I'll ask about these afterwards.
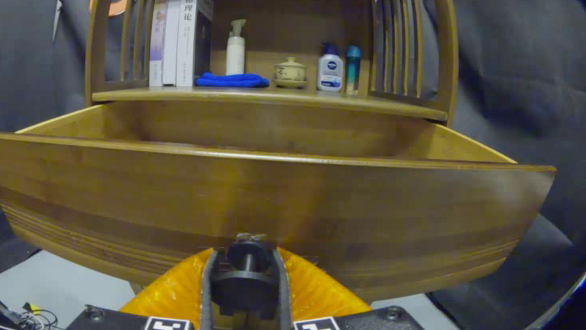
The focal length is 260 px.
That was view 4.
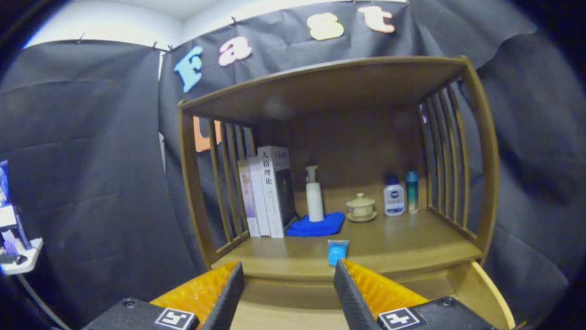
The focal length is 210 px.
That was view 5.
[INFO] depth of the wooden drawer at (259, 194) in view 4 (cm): 14.5
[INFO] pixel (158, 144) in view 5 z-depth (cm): 108.0
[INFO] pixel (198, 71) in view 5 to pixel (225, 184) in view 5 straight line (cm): 107.6
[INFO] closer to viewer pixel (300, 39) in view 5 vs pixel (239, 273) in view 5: pixel (239, 273) in view 5
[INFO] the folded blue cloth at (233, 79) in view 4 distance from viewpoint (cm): 48.4
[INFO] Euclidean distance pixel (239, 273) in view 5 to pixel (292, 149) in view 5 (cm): 57.1
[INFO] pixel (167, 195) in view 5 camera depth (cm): 105.8
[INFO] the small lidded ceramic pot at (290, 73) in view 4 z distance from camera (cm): 54.7
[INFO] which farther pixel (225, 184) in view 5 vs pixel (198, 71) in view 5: pixel (198, 71) in view 5
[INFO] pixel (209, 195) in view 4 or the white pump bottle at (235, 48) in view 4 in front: pixel (209, 195) in view 4
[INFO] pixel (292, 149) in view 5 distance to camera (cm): 67.7
